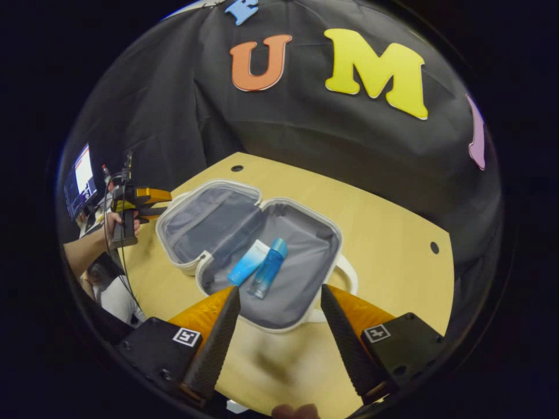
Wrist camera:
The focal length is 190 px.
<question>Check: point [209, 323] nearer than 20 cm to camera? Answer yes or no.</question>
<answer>yes</answer>
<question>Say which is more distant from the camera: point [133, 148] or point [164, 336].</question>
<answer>point [133, 148]</answer>
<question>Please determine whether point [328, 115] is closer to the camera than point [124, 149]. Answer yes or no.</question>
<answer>yes</answer>
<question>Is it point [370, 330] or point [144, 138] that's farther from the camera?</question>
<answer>point [144, 138]</answer>
